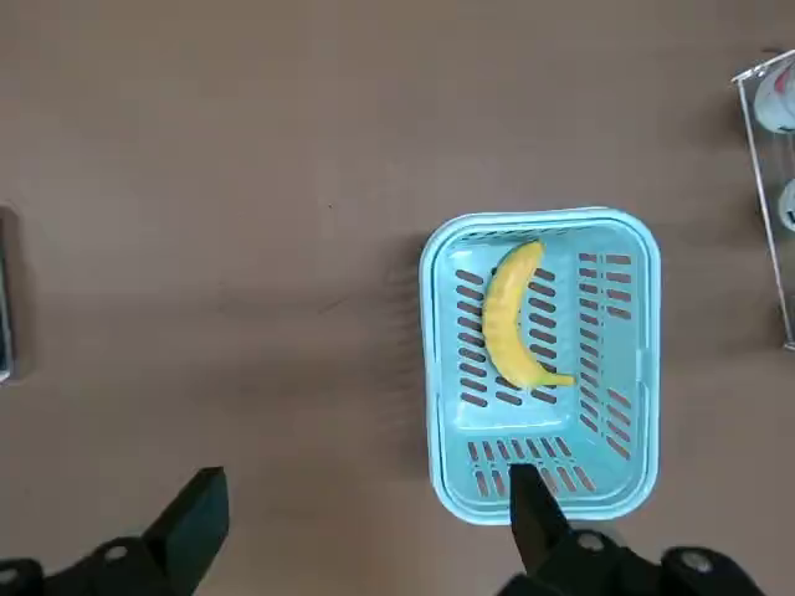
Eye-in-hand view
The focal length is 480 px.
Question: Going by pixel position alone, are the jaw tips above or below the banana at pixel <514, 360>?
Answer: below

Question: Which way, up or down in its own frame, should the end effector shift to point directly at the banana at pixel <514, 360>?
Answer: down

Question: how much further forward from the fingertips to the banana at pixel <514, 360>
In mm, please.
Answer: 367

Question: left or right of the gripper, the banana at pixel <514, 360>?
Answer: right

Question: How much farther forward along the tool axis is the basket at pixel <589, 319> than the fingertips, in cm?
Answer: 35.6

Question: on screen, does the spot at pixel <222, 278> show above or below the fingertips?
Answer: above

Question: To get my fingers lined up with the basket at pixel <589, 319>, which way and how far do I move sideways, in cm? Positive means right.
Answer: +20.9

